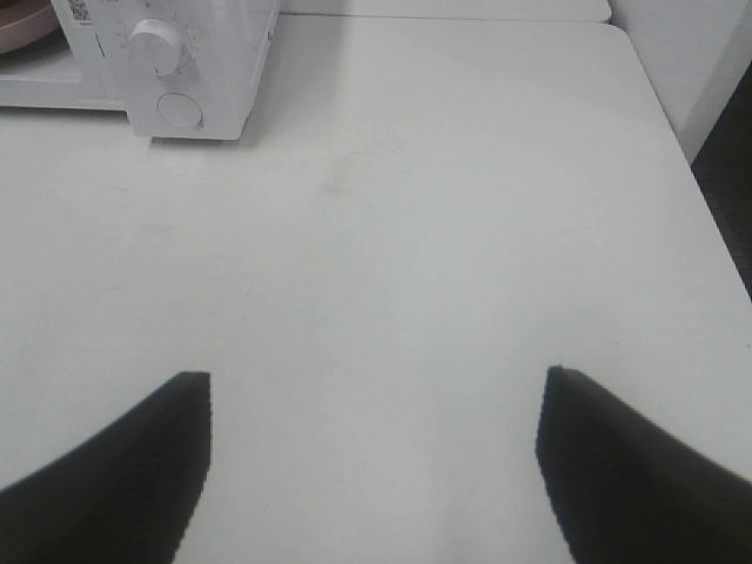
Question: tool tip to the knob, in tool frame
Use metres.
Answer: Left 0.148 m; up 0.071 m; forward 0.345 m.

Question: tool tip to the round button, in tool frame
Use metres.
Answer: Left 0.153 m; up 0.014 m; forward 0.396 m.

